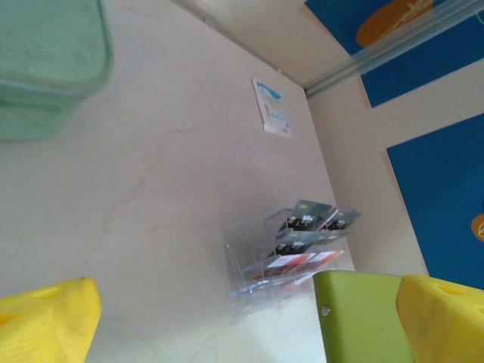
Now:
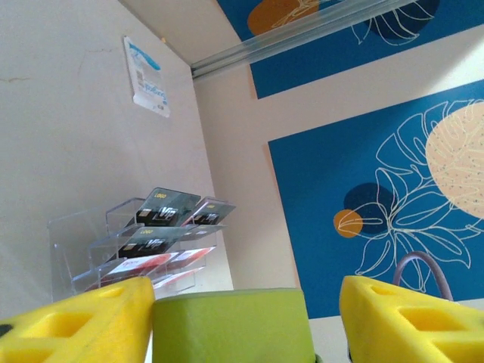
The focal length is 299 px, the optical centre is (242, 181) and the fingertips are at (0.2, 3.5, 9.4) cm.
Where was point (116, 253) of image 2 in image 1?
[273, 251]
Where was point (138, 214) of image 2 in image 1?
[287, 221]
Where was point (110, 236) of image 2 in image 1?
[269, 238]
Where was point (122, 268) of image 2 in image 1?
[276, 263]
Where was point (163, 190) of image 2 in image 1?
[304, 201]
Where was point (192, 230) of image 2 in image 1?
[325, 234]
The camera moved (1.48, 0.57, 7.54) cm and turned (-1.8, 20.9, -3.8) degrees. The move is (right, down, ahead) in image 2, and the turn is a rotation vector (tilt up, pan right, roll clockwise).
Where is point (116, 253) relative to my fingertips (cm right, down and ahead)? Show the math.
Match in image 1: (273, 251)
Lens distortion: small
With the camera's turn undone = (273, 251) rotated by (1.8, -20.9, 3.8) degrees = (158, 241)
Shift in x = 158 − 116 = 42 px
Pixels from centre = 158 − 242 = -84 px
Depth = (focal length × move right − pixels from centre × move ahead) ÷ shift = (299 × 1.48 − (-84) × 7.54) ÷ 42 = (442.52 − (-633.36)) ÷ 42 = 1075.88 ÷ 42 = 25.6 cm
Right of the camera ≈ -11.0 cm
Down from the camera ≈ 6.3 cm
Offset = (right, down, depth) − fingertips = (-11.0, 6.3, 25.6) − (0.2, 3.5, 9.4) = (-11.2, 2.8, 16.2) cm
If I closed now, would that point be between the fingertips? no
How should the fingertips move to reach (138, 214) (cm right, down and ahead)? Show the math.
Match in image 1: (287, 221)
Lens distortion: small
With the camera's turn undone = (287, 221) rotated by (1.8, -20.9, 3.8) degrees = (174, 211)
Shift in x = 174 − 138 = 36 px
Pixels from centre = 174 − 242 = -68 px
Depth = (focal length × move right − pixels from centre × move ahead) ÷ shift = (299 × 1.48 − (-68) × 7.54) ÷ 36 = (442.52 − (-512.72)) ÷ 36 = 955.24 ÷ 36 = 26.5 cm
Right of the camera ≈ -9.4 cm
Down from the camera ≈ 3.0 cm
Offset = (right, down, depth) − fingertips = (-9.4, 3.0, 26.5) − (0.2, 3.5, 9.4) = (-9.6, -0.5, 17.1) cm
If I closed now, would that point be between the fingertips? no
